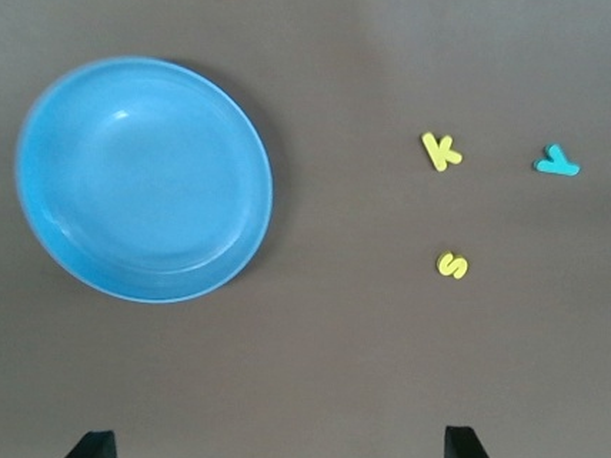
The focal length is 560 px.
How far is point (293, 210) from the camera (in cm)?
46.4
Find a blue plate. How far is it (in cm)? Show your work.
Pixel: (144, 180)
Endpoints: (16, 179), (270, 179)
Apparent size = 270 − 16 = 254 px
True size ≈ 19.7 cm
Distance from the camera = focal length × true size ÷ apparent size = 560 × 19.7 ÷ 254 = 43.4 cm
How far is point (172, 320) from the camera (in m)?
0.497
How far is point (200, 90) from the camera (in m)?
0.420
